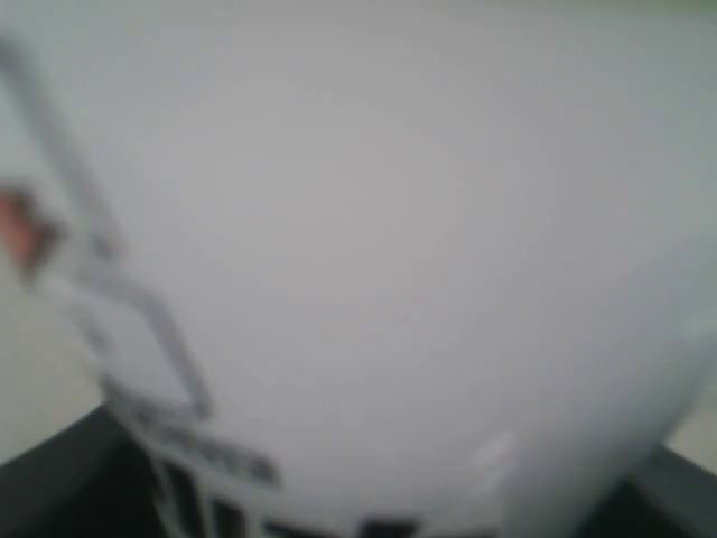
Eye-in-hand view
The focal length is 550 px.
Query: Camera-to-point <25, 435> range?
1. 94 mm
2. 275 mm
3. 161 mm
Result: 3. 161 mm
Query: distance from camera to point <65, 373>?
1. 176 mm
2. 357 mm
Result: 1. 176 mm
Query: Does point <44, 309> or point <62, 392> sit farther from the camera?
1. point <44, 309>
2. point <62, 392>
Result: 1. point <44, 309>
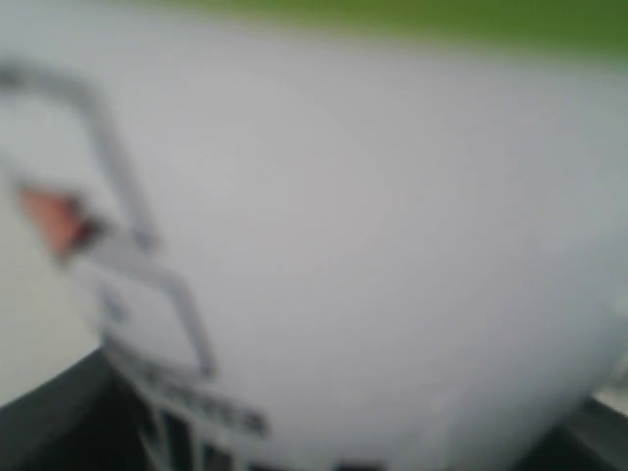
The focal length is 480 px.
Query: Camera-to-point <46, 345> range?
1. 100 mm
2. 181 mm
3. 327 mm
4. 55 mm
Result: 2. 181 mm
Query: distance from camera to point <19, 389>?
1. 321 mm
2. 167 mm
3. 617 mm
4. 1184 mm
Result: 2. 167 mm
Query: Does point <26, 237> or point <18, 361> sit farther from the camera?
1. point <26, 237>
2. point <18, 361>
Result: 1. point <26, 237>
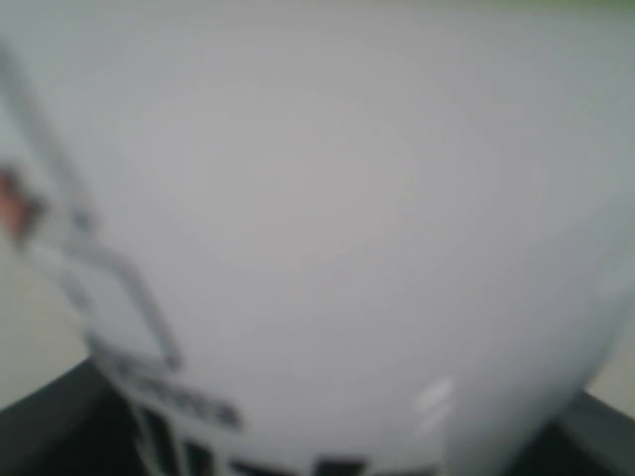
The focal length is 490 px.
Query: Camera-to-point <63, 349> range?
1. 179 mm
2. 43 mm
3. 88 mm
4. 21 mm
Result: 1. 179 mm
Query: distance from camera to point <17, 336>?
1. 49 mm
2. 186 mm
3. 95 mm
Result: 2. 186 mm
